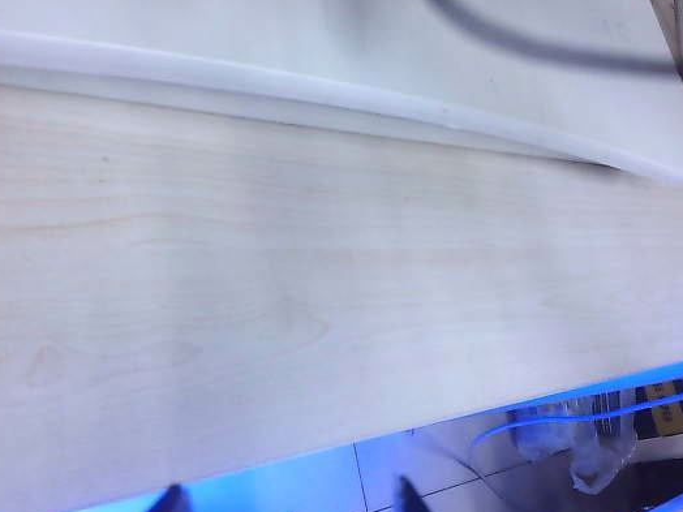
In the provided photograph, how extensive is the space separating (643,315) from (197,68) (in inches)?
15.05

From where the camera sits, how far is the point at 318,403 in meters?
0.274

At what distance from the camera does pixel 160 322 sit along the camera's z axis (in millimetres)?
247

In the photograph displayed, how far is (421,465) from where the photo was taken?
1184 millimetres

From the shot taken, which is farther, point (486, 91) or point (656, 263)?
point (656, 263)

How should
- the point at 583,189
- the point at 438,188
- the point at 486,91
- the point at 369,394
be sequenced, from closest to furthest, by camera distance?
the point at 369,394, the point at 486,91, the point at 438,188, the point at 583,189

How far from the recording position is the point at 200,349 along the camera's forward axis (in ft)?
0.825

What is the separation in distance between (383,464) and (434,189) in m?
0.887

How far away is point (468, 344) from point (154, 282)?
7.14 inches

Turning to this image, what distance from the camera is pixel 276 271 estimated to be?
28.6 cm

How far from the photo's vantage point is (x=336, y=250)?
12.23 inches

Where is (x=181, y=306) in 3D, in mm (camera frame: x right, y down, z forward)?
(-68, 22, 254)

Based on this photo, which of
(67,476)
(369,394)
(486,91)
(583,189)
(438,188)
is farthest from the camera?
(583,189)

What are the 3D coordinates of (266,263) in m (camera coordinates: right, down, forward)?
(-0.036, 0.004, 0.285)

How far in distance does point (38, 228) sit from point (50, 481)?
9.4 cm

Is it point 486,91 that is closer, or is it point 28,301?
point 28,301

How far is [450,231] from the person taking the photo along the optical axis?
0.364 meters

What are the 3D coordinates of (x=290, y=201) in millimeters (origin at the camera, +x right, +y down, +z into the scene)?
(-26, -28, 304)

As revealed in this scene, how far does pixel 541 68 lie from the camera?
0.374 m

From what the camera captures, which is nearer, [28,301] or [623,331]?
[28,301]

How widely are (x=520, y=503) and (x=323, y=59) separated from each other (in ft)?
4.141

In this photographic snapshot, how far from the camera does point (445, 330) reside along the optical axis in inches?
13.18

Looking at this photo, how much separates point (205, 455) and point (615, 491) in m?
1.512
